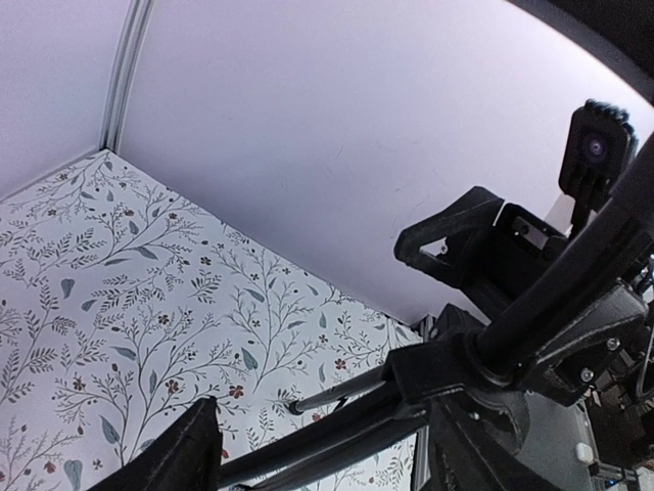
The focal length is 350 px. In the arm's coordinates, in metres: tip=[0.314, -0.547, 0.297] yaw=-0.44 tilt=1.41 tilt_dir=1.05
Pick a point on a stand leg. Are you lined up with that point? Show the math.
Stand leg: pixel (375, 408)
Where the gripper would land if lowered vertically: (246, 476)
Gap right in the image ≈ 0.024 m
Gap up in the image ≈ 0.012 m
Image right, in the arm's axes = (cos(yaw), sin(yaw)) = (cos(-0.44), sin(-0.44)) = (0.905, -0.426)
Image up, in the arm's axes = (-sin(yaw), cos(yaw)) = (0.426, 0.905)
Move = gap right · image right + gap up · image up = 0.024 · (0.905, -0.426) + 0.012 · (0.426, 0.905) = (0.027, 0.001) m
Target = tip + move = (0.314, -0.547) + (0.027, 0.001) = (0.341, -0.546) m
Length of the move = √(0.027² + 0.001²) = 0.027 m
Lined up (within 0.02 m)? 0.027 ≥ 0.02, so no
